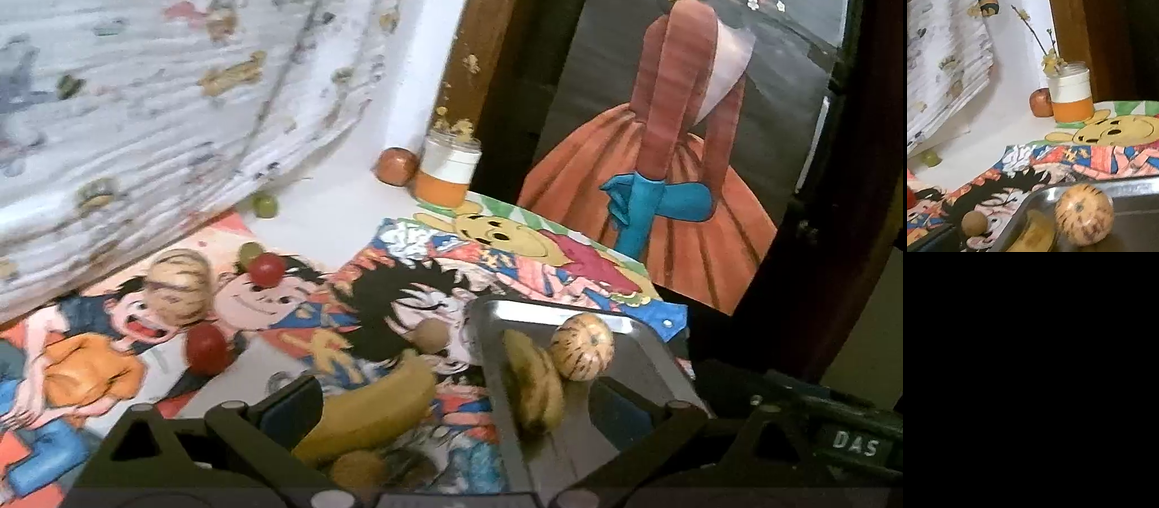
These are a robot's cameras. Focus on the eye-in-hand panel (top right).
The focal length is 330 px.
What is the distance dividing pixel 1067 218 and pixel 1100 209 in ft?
0.096

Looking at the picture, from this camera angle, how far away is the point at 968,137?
2.062 ft

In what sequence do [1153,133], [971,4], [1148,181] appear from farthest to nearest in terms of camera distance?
[971,4] → [1153,133] → [1148,181]

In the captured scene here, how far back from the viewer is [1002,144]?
598 mm

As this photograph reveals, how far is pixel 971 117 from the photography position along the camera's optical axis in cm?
63.5

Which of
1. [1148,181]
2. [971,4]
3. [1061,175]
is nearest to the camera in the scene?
[1148,181]

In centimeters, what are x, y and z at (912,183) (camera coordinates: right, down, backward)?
(-19.2, 8.7, -50.2)

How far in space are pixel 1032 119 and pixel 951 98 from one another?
0.205m

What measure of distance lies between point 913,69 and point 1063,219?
1.224ft

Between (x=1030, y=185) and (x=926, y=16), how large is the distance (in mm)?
332

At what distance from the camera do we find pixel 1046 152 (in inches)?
18.90

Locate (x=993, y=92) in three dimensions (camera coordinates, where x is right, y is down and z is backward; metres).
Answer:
(-0.080, -0.068, -0.673)

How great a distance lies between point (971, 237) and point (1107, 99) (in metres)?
0.489

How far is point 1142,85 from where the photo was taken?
0.850 meters

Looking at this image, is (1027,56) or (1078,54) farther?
(1027,56)

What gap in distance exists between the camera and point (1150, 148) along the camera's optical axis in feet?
1.284

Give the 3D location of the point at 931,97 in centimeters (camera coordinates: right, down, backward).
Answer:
(-16.8, -4.8, -53.6)

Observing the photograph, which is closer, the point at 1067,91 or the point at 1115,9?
the point at 1067,91

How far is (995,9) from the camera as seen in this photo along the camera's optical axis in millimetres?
659

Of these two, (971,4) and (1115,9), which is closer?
(971,4)

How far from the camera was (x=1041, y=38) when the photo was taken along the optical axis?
737 millimetres

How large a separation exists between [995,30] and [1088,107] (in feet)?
0.808

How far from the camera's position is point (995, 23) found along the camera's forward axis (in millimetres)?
664
